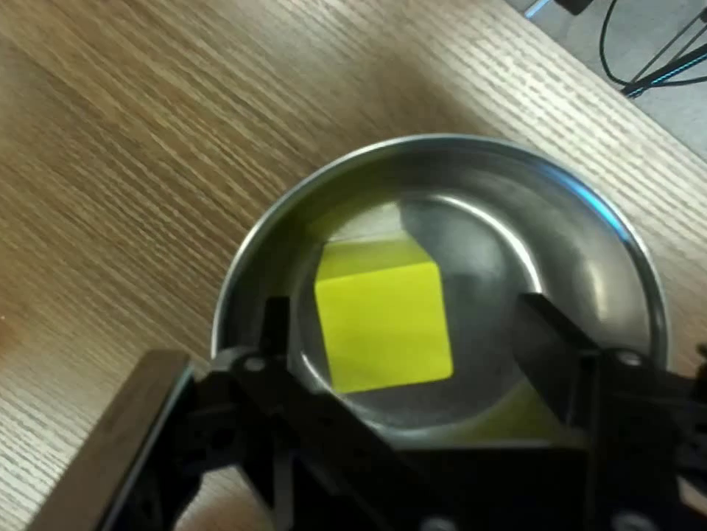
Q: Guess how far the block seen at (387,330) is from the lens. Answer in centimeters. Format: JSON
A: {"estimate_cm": 14.8}
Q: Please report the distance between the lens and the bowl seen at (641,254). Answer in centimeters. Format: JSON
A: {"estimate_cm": 16.1}
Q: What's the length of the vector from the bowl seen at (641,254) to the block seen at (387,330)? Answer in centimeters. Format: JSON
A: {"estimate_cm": 7.6}
